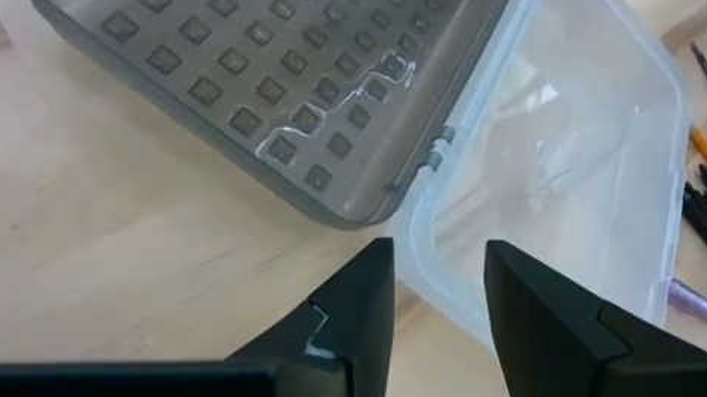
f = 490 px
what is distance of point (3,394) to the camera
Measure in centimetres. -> About 4 centimetres from the camera.
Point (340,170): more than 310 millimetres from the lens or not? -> No
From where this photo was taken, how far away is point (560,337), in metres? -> The camera is 0.07 metres from point (560,337).
